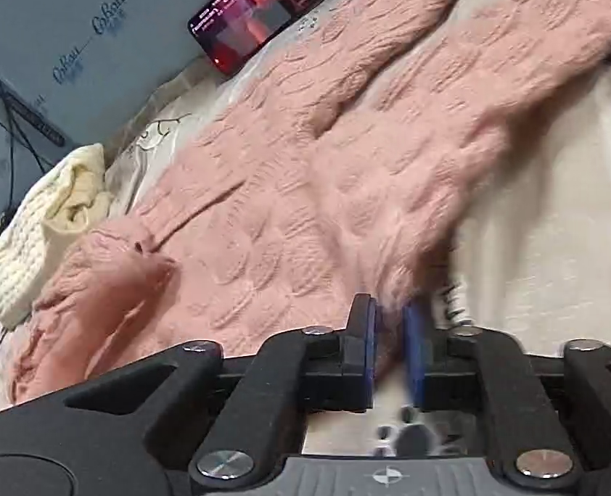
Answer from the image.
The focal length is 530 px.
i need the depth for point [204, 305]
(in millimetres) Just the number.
265
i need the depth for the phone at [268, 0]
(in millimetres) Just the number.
484
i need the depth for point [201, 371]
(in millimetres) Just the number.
87
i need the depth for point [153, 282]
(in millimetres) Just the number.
339
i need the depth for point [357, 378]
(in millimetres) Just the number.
92
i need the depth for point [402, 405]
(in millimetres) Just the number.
158
